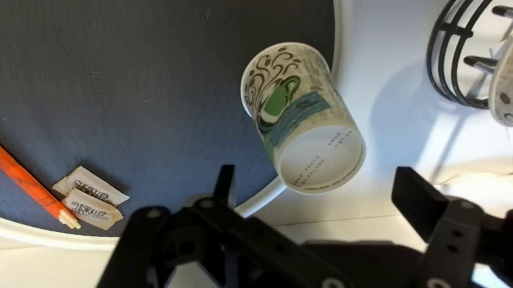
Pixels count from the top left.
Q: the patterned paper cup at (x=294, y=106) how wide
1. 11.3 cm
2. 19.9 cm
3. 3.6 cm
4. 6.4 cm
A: 4. 6.4 cm
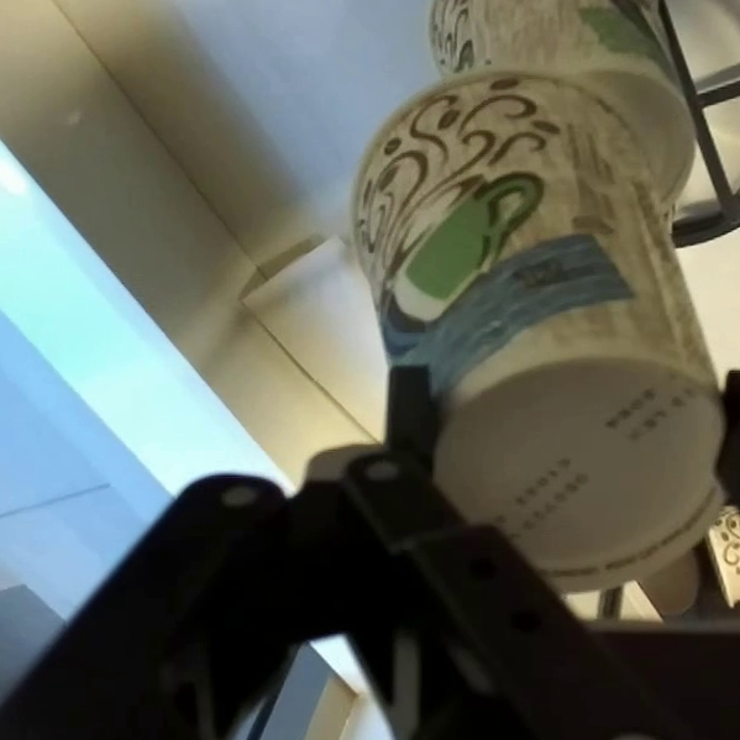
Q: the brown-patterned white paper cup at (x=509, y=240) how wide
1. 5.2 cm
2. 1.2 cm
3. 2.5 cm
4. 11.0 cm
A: 1. 5.2 cm
